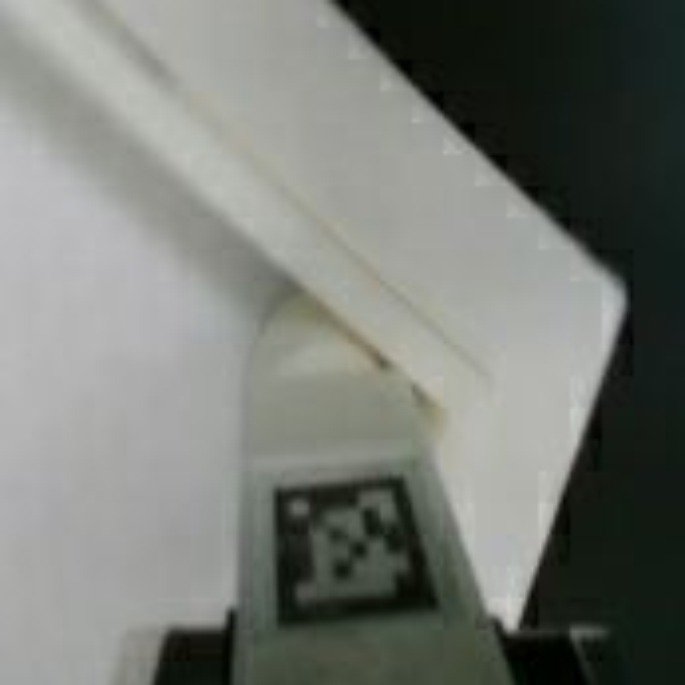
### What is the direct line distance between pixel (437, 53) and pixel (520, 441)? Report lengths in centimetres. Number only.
5.1

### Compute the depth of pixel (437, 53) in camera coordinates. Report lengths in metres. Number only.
0.140

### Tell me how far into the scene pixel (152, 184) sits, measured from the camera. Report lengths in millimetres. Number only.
136

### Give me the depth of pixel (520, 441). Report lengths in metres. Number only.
0.126

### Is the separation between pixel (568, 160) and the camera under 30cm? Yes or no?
Yes.

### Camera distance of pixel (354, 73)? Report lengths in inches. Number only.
4.4

